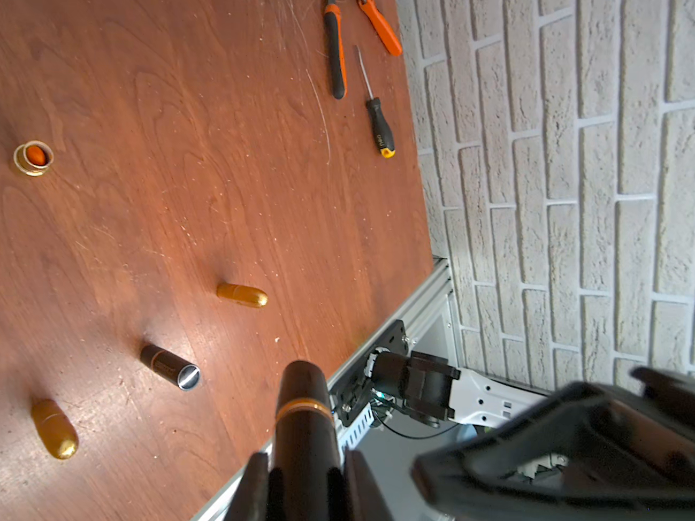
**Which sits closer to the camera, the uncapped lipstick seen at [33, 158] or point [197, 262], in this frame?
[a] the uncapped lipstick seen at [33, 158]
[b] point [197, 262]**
[a]

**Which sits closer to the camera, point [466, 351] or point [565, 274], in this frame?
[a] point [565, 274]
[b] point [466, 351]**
[a]

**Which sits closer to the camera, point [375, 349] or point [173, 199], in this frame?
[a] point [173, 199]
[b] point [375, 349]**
[a]

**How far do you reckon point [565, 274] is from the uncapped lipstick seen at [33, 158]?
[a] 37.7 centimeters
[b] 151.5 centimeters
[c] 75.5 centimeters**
[c]

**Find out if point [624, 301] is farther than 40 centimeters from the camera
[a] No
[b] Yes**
[b]

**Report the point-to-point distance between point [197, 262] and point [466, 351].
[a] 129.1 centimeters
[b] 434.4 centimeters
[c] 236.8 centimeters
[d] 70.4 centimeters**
[d]

